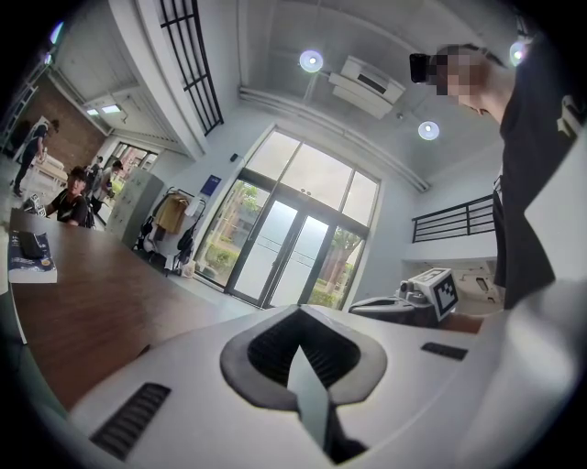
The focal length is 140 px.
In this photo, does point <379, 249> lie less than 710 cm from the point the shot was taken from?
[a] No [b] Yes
b
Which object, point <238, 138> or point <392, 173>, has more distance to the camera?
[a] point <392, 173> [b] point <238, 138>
a
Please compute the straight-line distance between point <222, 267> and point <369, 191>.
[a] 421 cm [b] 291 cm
a
